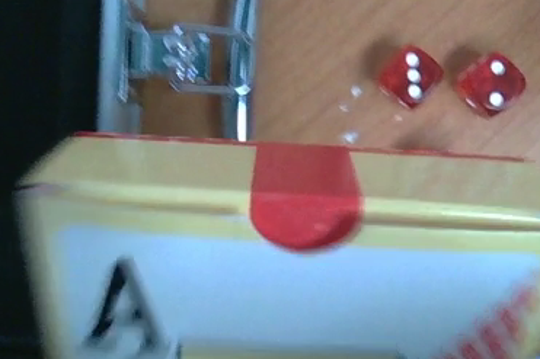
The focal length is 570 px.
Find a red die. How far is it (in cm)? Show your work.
Position in the image: (411, 73)
Opposite edges: (392, 95), (429, 55)
Size in pixels = √((429 − 392)² + (95 − 55)²) = 54 px
Actual size ≈ 1.6 cm
Distance = focal length × actual size / size in pixels = 570 × 1.6 / 54 = 16.9 cm
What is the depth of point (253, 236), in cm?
6.4
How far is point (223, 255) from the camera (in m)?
0.07
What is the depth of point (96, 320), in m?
0.07
